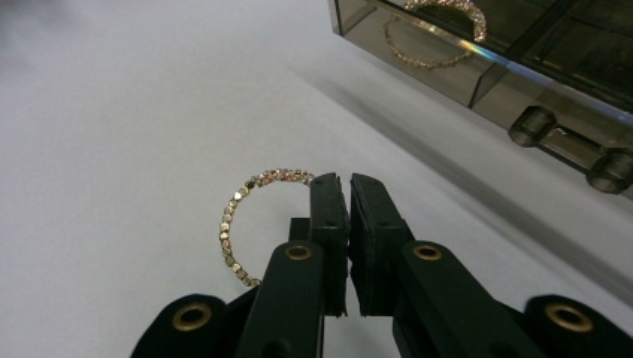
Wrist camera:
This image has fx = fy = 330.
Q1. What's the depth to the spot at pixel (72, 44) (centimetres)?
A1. 24.7

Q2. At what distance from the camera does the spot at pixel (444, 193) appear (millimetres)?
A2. 146

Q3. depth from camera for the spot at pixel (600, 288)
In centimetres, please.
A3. 11.9

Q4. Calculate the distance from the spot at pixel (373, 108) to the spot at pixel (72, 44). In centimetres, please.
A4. 23.9

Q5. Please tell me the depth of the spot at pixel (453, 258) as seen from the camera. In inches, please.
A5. 2.7

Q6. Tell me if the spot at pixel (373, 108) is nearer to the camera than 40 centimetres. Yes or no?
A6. yes

